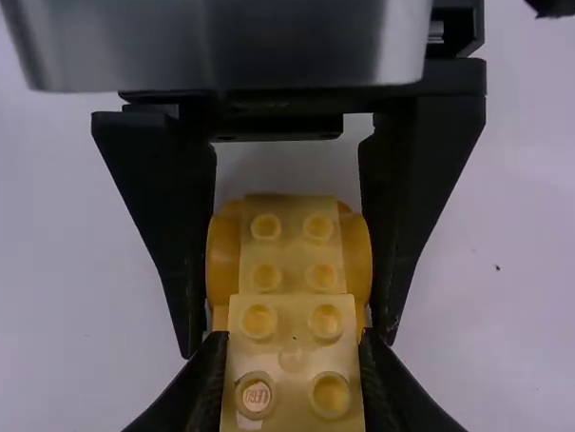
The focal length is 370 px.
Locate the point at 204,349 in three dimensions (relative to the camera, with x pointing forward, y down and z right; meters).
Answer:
(0.081, 0.029, -0.018)

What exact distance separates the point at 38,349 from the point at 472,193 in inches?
7.57

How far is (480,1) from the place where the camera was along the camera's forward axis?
3.63 inches

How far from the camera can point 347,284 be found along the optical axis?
113 mm

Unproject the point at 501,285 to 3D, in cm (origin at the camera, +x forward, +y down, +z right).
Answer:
(15.3, 2.9, 8.9)

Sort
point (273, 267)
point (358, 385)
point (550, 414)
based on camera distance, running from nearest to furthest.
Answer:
point (358, 385) < point (273, 267) < point (550, 414)

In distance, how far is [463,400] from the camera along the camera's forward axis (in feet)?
0.430

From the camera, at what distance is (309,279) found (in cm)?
10.7

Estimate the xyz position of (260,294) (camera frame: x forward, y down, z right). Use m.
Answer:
(0.103, 0.022, -0.007)

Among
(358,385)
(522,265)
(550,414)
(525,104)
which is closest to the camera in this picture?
(358,385)

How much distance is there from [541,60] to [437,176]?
192 millimetres

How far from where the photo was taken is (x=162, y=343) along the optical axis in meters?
0.138

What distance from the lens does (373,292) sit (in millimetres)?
122

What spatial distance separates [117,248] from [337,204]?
9.4 cm

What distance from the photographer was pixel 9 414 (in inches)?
4.93

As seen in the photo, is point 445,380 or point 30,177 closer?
point 445,380

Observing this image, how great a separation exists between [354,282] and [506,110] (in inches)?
6.12

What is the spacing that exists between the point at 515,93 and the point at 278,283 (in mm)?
191

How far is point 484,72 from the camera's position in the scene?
92mm

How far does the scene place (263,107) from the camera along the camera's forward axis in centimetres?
10.2

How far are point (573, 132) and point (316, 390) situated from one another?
20.5 centimetres

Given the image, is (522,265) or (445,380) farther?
(522,265)
